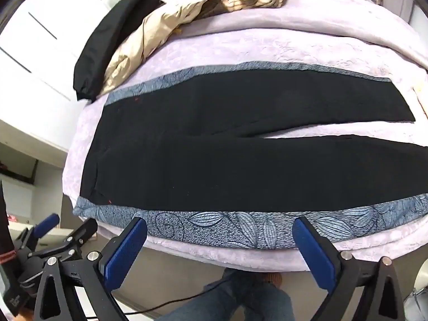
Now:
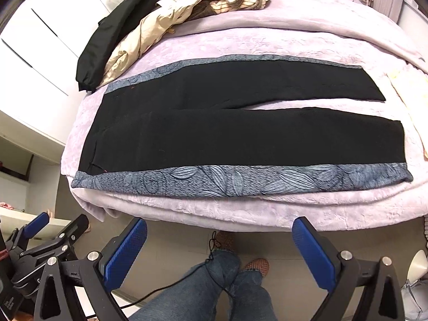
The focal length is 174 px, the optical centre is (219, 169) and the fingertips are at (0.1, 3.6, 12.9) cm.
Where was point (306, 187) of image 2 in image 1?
[342, 236]
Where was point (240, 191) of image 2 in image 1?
[272, 245]
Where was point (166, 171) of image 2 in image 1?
[183, 216]
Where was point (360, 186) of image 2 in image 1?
[391, 225]
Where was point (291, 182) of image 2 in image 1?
[328, 232]
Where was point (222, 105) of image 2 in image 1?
[247, 128]
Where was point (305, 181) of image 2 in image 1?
[342, 230]
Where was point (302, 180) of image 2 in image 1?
[339, 229]
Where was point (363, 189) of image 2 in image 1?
[392, 228]
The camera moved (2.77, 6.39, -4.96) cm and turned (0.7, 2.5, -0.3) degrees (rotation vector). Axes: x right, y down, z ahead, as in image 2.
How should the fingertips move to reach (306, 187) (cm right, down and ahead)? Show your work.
Same point in image 1: (342, 236)
Lens distortion: too large to triangulate
Depth by eye: about 22.4 cm
Right of the camera: about 12.2 cm
Down from the camera: about 2.6 cm
Offset = (right, down, depth) - fingertips = (12.2, 2.6, 22.4) - (0.1, 3.6, 12.9) = (12.1, -1.0, 9.5) cm
Between the fingers? no
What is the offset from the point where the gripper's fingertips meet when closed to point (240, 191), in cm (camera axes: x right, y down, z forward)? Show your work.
Same point in image 1: (272, 245)
Lens distortion: too large to triangulate
Depth by eye: about 24.1 cm
Right of the camera: about 2.8 cm
Down from the camera: about 3.2 cm
Offset = (right, down, depth) - fingertips = (2.8, 3.2, 24.1) - (0.1, 3.6, 12.9) = (2.7, -0.4, 11.2) cm
Between the fingers? no
